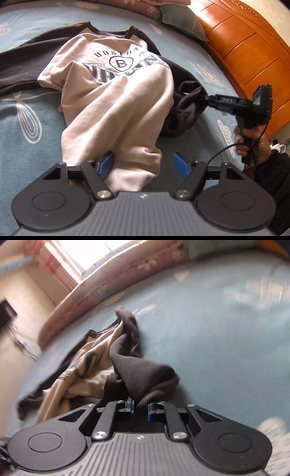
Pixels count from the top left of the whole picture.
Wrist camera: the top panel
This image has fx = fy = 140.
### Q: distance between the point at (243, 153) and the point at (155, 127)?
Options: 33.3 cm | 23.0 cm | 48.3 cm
23.0 cm

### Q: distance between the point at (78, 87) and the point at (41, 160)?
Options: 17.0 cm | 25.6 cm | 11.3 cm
11.3 cm

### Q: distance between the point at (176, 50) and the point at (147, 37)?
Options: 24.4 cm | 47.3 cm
24.4 cm

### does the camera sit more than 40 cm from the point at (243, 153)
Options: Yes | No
No

